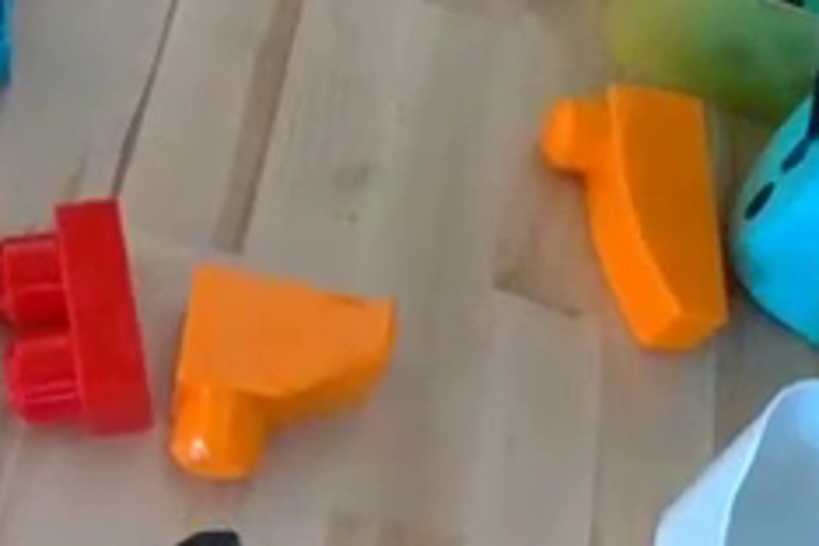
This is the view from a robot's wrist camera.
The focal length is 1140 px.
Q: If the orange block @ (271, 365) were pushed sideways toward the image's nearest edge, would it go right or left?
A: Left.
Q: In a vertically flipped version of this photo, is the orange block @ (271, 365) on the right or left?
A: Left.
